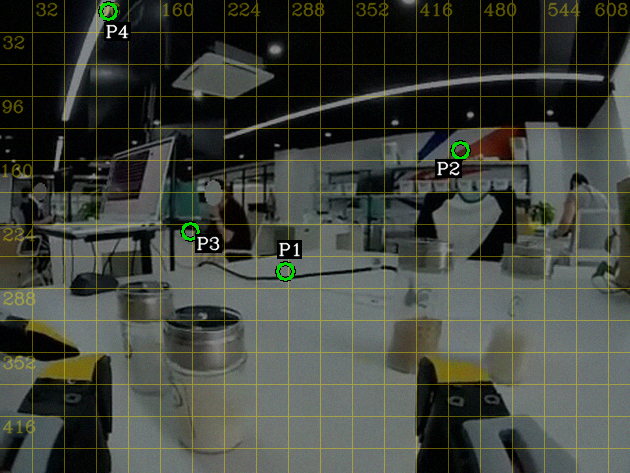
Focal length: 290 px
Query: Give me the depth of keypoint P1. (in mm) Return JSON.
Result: {"answer_mm": 722}
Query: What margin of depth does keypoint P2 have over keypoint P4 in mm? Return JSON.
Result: {"answer_mm": 3357}
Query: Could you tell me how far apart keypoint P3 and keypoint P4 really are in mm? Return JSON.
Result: {"answer_mm": 1974}
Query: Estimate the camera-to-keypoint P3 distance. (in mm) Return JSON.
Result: {"answer_mm": 2106}
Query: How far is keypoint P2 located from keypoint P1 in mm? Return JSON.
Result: {"answer_mm": 5016}
